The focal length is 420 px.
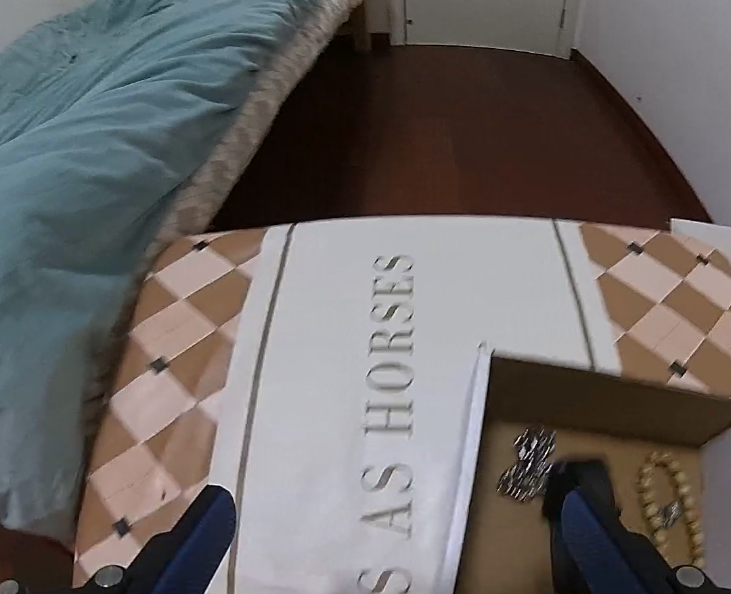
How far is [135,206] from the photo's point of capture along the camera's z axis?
12.64 inches

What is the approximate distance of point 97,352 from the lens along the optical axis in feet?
0.882

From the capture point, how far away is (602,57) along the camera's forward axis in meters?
1.459

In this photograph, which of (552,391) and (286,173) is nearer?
(552,391)

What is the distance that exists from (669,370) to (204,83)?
53.6cm

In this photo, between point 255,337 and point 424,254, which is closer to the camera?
point 255,337

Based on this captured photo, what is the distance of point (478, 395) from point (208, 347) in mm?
198

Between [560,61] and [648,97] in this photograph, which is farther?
[560,61]

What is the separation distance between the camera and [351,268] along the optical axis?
31.5 cm

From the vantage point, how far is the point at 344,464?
0.734 ft

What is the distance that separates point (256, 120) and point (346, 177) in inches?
23.52

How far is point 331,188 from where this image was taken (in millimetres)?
1115

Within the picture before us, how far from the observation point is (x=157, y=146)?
1.116 feet

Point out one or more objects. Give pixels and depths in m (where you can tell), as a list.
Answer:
- beige bead bracelet (688,533)
- teal duvet (55,215): 0.236 m
- silver chain (529,462)
- open cardboard box (465,485): 0.146 m

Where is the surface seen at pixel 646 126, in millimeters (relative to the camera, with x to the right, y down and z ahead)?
(996, -682, 1186)

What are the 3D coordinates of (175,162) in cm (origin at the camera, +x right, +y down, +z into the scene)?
(-18.9, -14.1, 37.2)

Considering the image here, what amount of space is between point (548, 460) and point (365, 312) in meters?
0.155

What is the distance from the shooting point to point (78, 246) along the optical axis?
0.845 feet
